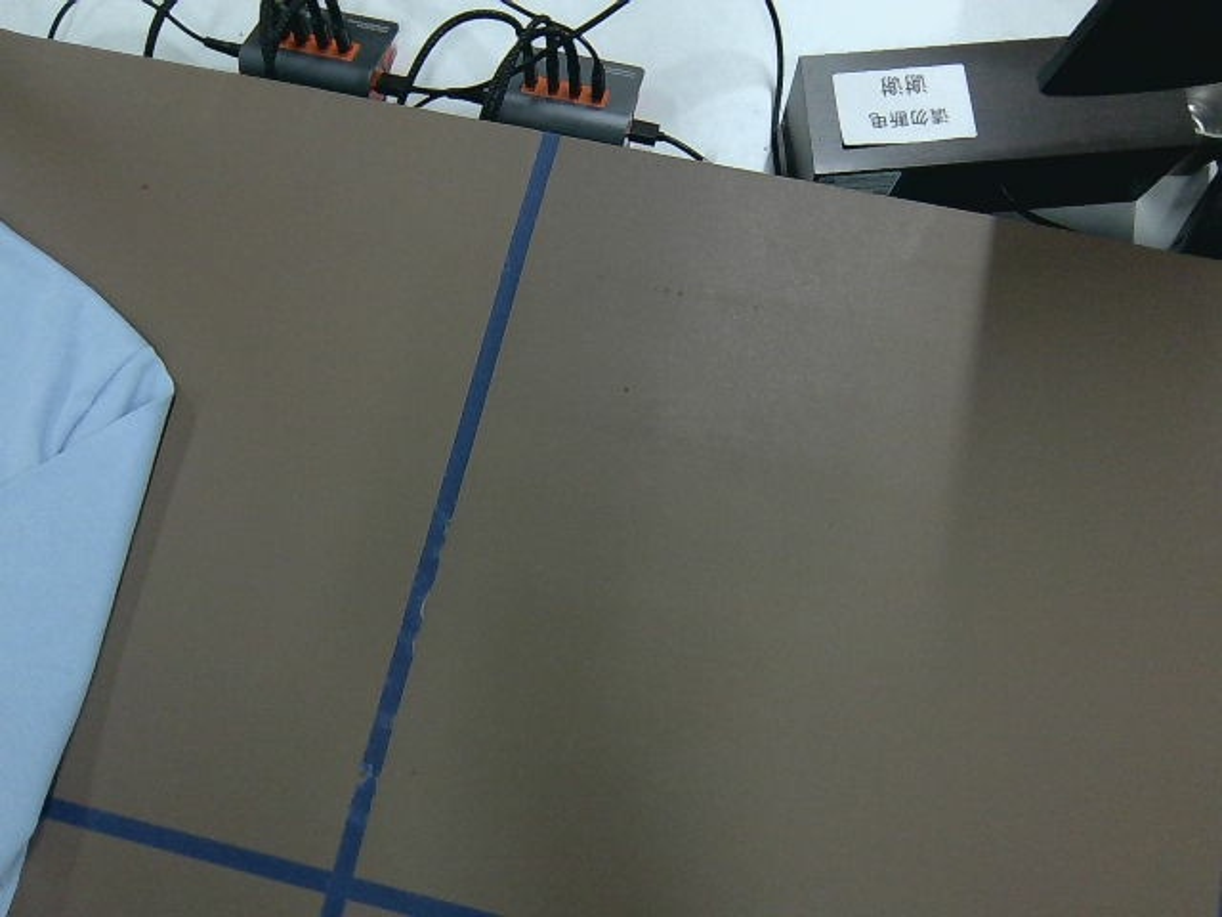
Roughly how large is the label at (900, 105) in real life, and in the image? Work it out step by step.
Actual size ≈ 7.9 cm
Opposite edges: (839, 111), (970, 100)
Size in pixels = √((970 - 839)² + (111 - 100)²) = 131 px
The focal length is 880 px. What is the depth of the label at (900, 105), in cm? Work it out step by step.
Depth = focal length × actual size / size in pixels = 880 × 7.9 / 131 = 53.1 cm
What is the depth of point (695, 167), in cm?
48.7
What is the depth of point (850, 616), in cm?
43.5
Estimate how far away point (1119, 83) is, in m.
0.457
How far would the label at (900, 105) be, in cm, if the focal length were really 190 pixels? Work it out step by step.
Depth = focal length × actual size / size in pixels = 190 × 7.9 / 131 = 11.5 cm
